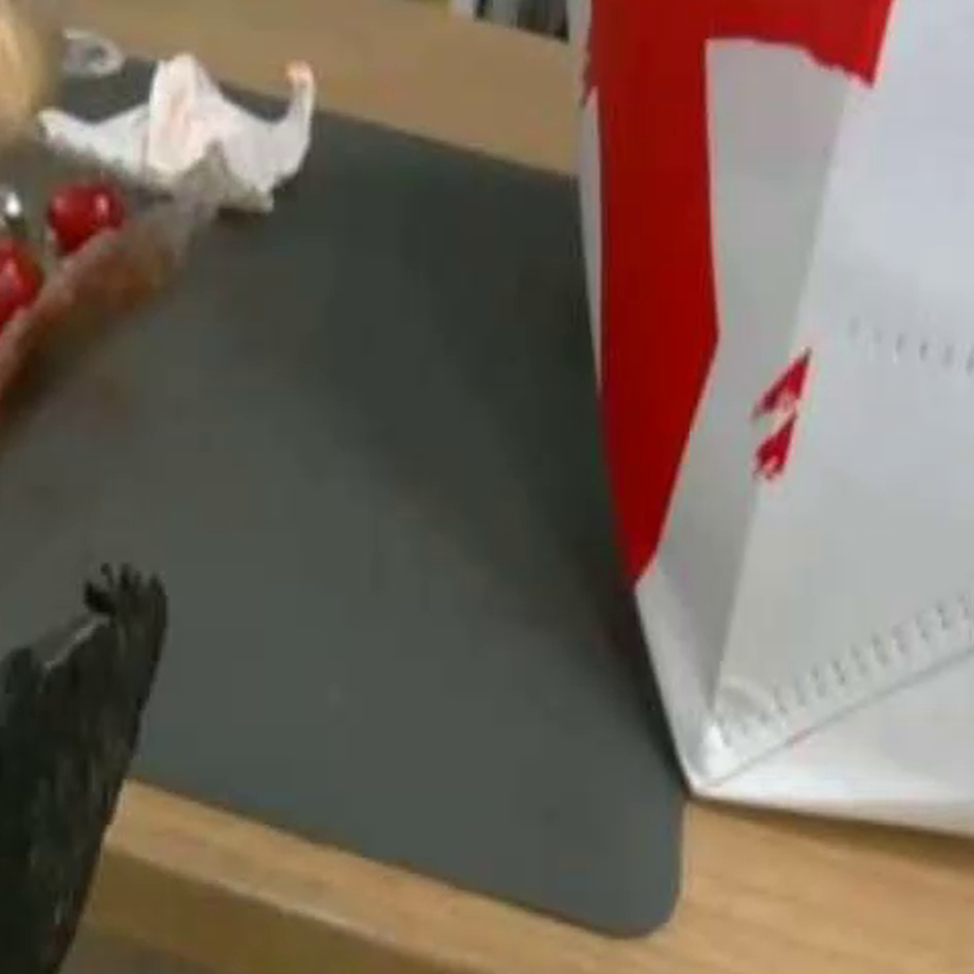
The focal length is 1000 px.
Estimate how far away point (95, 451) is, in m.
0.310
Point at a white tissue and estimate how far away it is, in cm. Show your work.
Location: (189, 123)
Opposite edges: (41, 117), (310, 140)
Span in pixels = sqrt((310 - 41)**2 + (140 - 117)**2) = 270 px
Real span ~ 11.7 cm
Distance = focal length * real span / span in pixels = 1000 * 11.7 / 270 = 43.3 cm
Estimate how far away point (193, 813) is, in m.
0.229
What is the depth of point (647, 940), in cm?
22.7
